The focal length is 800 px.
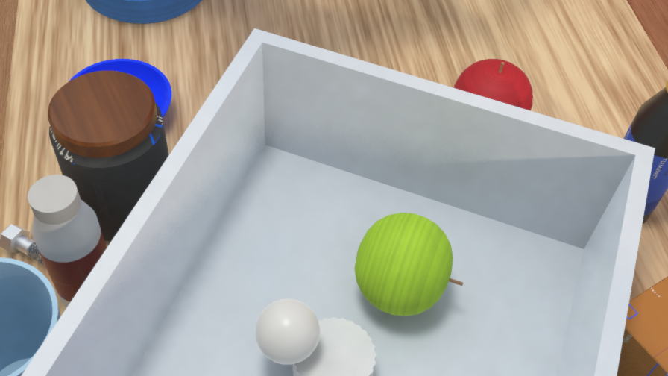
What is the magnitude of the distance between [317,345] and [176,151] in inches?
6.38

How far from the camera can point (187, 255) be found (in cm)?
58.2

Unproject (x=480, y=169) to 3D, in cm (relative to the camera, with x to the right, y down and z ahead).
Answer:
(11.2, -1.4, 60.8)

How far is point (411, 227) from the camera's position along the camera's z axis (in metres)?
0.549

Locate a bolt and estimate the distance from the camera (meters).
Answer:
(19, 242), 0.597 meters

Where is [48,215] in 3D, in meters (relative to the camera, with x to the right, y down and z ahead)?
(-0.177, 0.017, 0.493)

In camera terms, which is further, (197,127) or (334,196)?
(334,196)

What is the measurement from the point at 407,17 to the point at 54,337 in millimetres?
496

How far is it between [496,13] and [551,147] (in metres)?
0.287

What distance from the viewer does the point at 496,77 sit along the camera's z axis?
2.172 feet

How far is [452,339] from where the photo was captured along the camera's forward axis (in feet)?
1.902

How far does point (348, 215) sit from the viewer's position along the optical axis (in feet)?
2.106

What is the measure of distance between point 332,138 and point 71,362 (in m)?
0.280

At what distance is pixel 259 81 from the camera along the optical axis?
614 millimetres

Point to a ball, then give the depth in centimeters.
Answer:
(287, 331), 50.6 centimeters

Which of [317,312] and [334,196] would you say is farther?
[334,196]

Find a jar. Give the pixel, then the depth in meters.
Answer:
(108, 142), 0.529 meters

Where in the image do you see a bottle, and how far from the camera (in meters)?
[65,233], 0.509 meters

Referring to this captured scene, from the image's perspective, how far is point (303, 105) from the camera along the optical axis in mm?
627

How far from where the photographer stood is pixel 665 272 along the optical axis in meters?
0.628
